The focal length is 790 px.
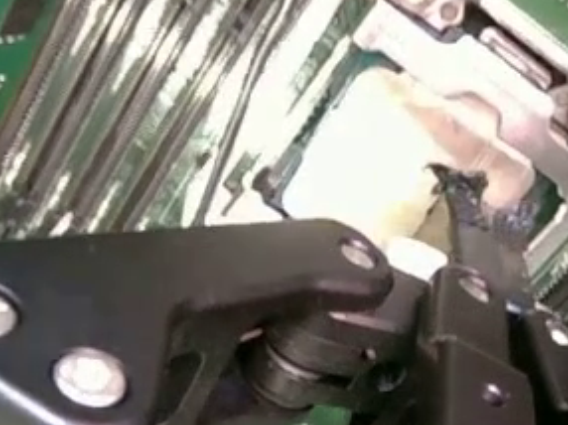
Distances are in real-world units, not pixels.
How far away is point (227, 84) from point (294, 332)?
0.08 meters

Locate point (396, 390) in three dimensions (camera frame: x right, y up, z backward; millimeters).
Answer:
(16, -25, -111)

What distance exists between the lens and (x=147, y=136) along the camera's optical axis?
17.7cm

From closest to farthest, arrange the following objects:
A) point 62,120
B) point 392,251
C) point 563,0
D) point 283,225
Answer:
point 283,225 → point 392,251 → point 563,0 → point 62,120

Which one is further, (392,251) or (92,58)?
(92,58)

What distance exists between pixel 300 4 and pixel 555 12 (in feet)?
0.16

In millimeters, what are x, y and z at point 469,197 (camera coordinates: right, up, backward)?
(37, 3, -153)

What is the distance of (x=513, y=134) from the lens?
0.521ft

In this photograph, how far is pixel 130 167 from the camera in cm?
18.1

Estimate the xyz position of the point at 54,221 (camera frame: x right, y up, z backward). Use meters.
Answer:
(-0.051, -0.002, -0.188)

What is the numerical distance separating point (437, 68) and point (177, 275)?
8.4 centimetres

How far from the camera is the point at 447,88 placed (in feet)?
0.51

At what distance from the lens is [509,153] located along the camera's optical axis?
161mm

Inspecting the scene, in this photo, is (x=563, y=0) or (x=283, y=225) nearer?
(x=283, y=225)

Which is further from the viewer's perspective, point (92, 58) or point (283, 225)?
point (92, 58)

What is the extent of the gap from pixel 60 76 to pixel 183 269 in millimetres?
93

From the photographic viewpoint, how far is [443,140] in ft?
0.53

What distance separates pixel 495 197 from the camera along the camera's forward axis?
16.5 centimetres

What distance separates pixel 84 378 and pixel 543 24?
0.396 ft

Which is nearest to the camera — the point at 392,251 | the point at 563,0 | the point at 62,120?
the point at 392,251

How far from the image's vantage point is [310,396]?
0.355 feet

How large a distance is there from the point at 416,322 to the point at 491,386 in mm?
24

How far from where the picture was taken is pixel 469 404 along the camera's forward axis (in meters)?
0.09
